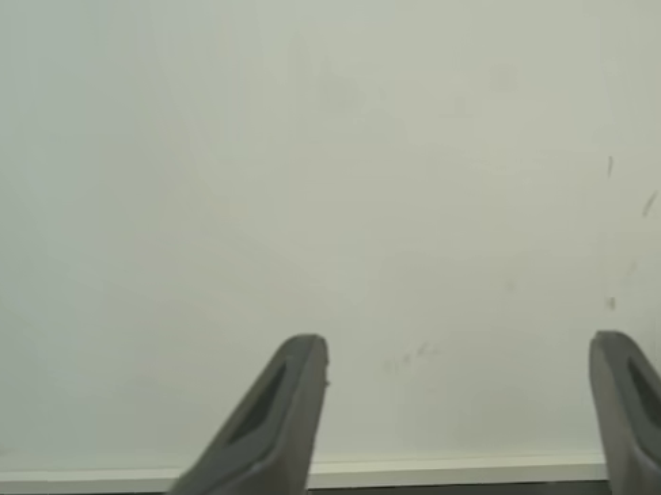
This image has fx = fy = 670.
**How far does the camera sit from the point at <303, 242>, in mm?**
I'd say 605 mm.

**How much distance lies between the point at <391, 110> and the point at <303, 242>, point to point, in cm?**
Roughly 14.2 cm in a straight line.

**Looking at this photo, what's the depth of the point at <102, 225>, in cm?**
I'd say 65.2 cm.

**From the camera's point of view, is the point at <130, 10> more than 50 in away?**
No

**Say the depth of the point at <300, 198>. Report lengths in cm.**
59.1 cm.

